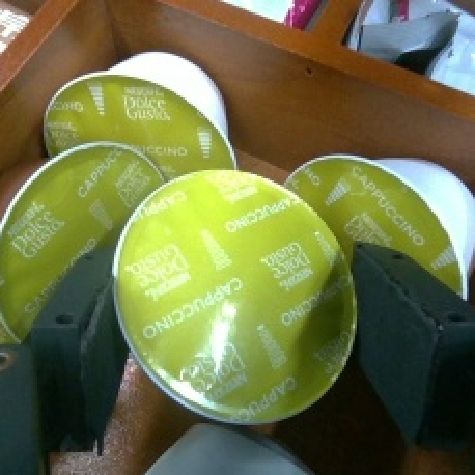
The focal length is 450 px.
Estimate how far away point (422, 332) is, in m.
0.064
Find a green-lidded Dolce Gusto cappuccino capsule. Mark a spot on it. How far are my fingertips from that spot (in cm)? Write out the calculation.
Where the fingertips would meet: at (238, 274), depth ≈ 11.2 cm
Green-lidded Dolce Gusto cappuccino capsule: at (235, 299), depth ≈ 8.3 cm
Ahead = object depth - fingertip depth = 8.3 - 11.2 = -2.9 cm
Right of the fingertips ≈ -0.3 cm
Down from the fingertips ≈ 0.3 cm
Total distance = √(ahead² + right² + down²) = √((-2.9)² + (-0.3)² + 0.3²) = 2.9 cm
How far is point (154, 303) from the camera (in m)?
0.081
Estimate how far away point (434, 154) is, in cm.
11.3
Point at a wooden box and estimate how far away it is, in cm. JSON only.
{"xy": [320, 100], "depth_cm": 11.7}
